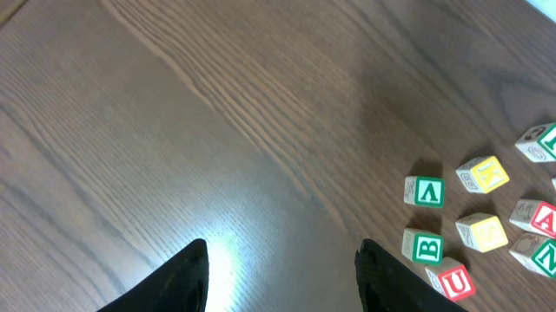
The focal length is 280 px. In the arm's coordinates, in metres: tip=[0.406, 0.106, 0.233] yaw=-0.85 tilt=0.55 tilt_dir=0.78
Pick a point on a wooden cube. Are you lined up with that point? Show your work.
Wooden cube: at (533, 215)
Where the gripper would land: (286, 204)
Error right in the image: about 0.257 m
Error up in the image: about -0.005 m
Image right, in the arm's axes = (cos(yaw), sin(yaw)) = (cos(-0.85), sin(-0.85)) = (0.660, -0.751)
Image up, in the arm's axes = (-sin(yaw), cos(yaw)) = (0.751, 0.660)
Move = error right * image right + error up * image up = 0.257 * (0.660, -0.751) + (-0.005) * (0.751, 0.660) = (0.166, -0.196) m
New position = tip + move = (0.406, 0.106) + (0.166, -0.196) = (0.572, -0.090) m
Distance to move = sqrt(0.166^2 + (-0.196)^2) = 0.257 m
Lined up (within 0.02 m)? 0.257 >= 0.02, so no
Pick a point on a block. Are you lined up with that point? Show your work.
Block: at (479, 226)
Where the gripper would land: (286, 204)
Error right in the image: about 0.202 m
Error up in the image: about -0.017 m
Image right, in the arm's axes = (cos(yaw), sin(yaw)) = (cos(-0.85), sin(-0.85)) = (0.660, -0.751)
Image up, in the arm's axes = (-sin(yaw), cos(yaw)) = (0.751, 0.660)
Move = error right * image right + error up * image up = 0.202 * (0.660, -0.751) + (-0.017) * (0.751, 0.660) = (0.121, -0.163) m
New position = tip + move = (0.406, 0.106) + (0.121, -0.163) = (0.527, -0.057) m
Distance to move = sqrt(0.121^2 + (-0.163)^2) = 0.203 m
Lined up (within 0.02 m)? 0.203 >= 0.02, so no
